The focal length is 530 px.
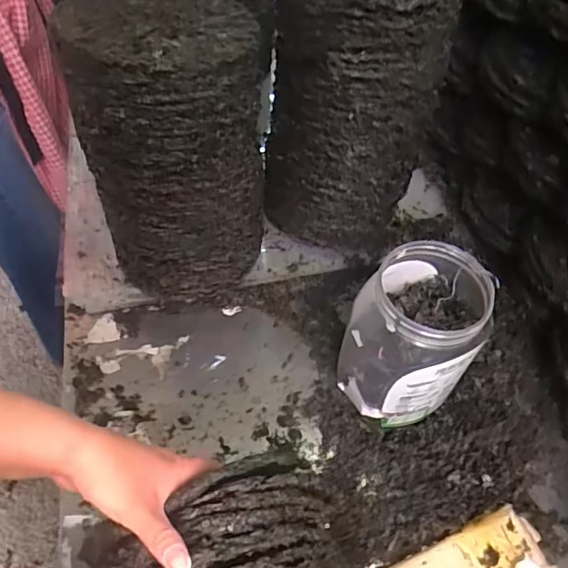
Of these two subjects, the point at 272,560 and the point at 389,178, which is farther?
the point at 389,178

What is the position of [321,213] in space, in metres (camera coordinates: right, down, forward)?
(0.050, -0.095, 0.703)

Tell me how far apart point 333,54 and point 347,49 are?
0.051 feet

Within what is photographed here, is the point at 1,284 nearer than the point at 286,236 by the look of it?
No

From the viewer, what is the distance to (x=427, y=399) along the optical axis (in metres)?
0.55

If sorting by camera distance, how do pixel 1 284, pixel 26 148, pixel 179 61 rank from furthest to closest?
pixel 1 284
pixel 26 148
pixel 179 61

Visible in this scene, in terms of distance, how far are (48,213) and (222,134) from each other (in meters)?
0.59

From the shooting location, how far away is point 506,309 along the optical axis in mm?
740

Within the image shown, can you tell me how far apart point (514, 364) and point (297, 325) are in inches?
11.17

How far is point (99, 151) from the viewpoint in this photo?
21.54 inches

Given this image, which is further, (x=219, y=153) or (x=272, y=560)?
(x=219, y=153)

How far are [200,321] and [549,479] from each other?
46.3cm

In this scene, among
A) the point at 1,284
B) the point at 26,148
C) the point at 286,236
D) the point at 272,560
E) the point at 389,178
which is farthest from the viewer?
the point at 1,284

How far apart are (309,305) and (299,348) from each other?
0.226 ft

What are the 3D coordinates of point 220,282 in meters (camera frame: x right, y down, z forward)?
(-0.085, -0.001, 0.698)

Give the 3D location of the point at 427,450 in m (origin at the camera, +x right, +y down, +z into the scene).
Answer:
(0.161, 0.187, 0.591)

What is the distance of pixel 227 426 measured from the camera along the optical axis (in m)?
0.62

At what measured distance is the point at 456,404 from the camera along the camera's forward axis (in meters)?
0.63

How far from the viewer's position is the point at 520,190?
0.70 m

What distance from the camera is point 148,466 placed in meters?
0.38

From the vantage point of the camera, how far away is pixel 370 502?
57.1 centimetres

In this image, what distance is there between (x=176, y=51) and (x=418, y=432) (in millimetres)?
481

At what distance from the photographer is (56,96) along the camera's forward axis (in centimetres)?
107.0
